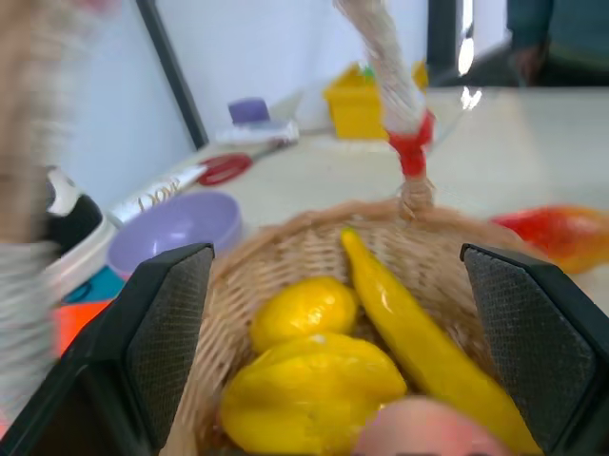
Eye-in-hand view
The spot at [384, 262] sits 257 mm from the camera.
Measured from the camera, the farther of the spot at [309, 426] and the spot at [205, 252] is the spot at [309, 426].
As for the spot at [244, 285] and the spot at [516, 298], the farther away is the spot at [244, 285].
From the viewpoint of this photo, the spot at [607, 228] is 266 mm away.
From the lens, the spot at [326, 434] is about 176 mm away.
The spot at [607, 228] lies at a distance from the spot at [516, 298] of about 257 mm.
